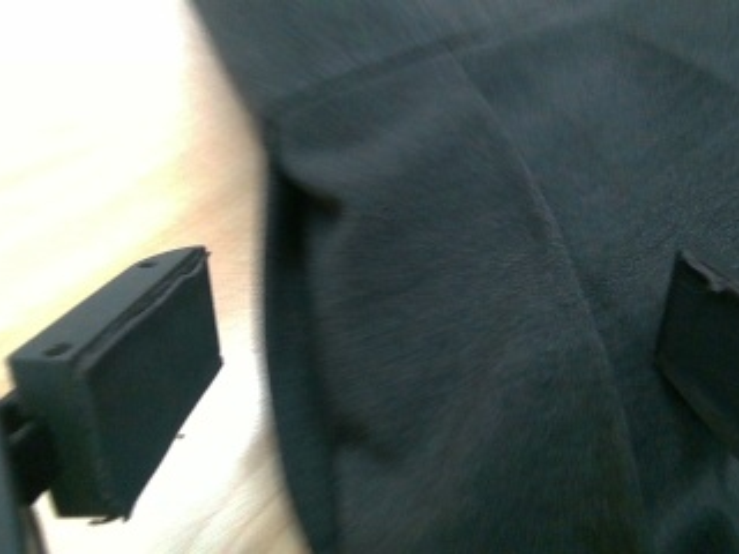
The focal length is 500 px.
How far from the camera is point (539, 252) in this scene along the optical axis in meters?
0.142

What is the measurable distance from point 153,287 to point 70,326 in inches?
0.54

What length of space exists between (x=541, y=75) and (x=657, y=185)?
60mm

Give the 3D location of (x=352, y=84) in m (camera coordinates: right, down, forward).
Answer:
(-0.006, -0.068, 0.177)

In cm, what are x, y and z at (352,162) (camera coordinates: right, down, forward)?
(-0.5, -3.6, 16.0)

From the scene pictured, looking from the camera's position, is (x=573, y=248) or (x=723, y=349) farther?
(x=573, y=248)

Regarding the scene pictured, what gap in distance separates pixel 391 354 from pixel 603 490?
5.5 cm

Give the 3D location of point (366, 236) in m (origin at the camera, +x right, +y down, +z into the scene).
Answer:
(-0.001, -0.012, 0.144)

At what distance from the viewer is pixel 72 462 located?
67mm

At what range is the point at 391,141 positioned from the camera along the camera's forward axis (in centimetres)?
16.5

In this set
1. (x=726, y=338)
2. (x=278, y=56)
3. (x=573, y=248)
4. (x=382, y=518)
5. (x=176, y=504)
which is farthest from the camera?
(x=278, y=56)

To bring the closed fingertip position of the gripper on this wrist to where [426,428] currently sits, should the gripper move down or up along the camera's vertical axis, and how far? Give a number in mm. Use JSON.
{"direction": "down", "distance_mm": 39}

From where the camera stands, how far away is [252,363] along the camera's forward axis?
12.6 centimetres

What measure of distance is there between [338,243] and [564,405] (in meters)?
0.073

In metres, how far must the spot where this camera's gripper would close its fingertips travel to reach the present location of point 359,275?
0.035

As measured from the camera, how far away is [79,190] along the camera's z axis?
0.160m

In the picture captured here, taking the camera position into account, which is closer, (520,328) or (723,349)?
(723,349)

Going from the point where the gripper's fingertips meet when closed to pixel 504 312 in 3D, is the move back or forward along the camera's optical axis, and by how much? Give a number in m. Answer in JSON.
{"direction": "forward", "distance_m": 0.022}

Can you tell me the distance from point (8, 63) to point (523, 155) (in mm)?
181

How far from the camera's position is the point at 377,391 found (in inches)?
4.64

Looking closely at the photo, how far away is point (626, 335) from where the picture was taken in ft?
0.409

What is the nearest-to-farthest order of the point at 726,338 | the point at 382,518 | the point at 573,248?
the point at 726,338 → the point at 382,518 → the point at 573,248

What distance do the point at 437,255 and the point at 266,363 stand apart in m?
0.056

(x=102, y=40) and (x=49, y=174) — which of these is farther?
(x=102, y=40)

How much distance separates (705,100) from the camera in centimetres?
17.7

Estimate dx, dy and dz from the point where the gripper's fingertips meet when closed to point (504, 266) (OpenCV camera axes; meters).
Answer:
(0.026, 0.002, 0.033)

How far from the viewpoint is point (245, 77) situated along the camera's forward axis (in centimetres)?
17.7
